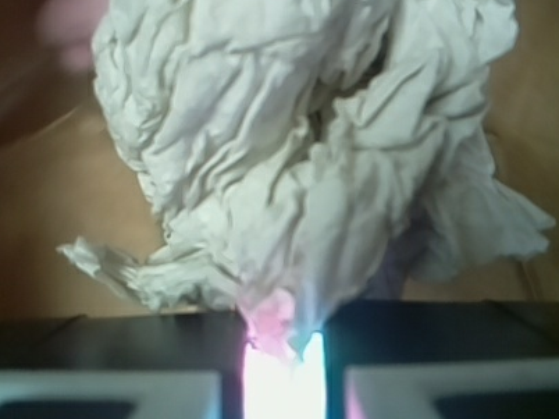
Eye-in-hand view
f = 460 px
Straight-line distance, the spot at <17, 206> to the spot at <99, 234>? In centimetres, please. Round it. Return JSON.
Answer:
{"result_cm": 4}
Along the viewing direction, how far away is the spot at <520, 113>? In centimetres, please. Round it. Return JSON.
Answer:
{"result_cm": 14}
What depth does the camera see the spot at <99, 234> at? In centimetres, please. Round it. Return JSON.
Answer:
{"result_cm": 17}
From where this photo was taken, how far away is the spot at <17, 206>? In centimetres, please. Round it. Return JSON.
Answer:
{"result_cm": 17}
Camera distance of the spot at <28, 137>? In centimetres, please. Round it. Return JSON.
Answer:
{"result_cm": 16}
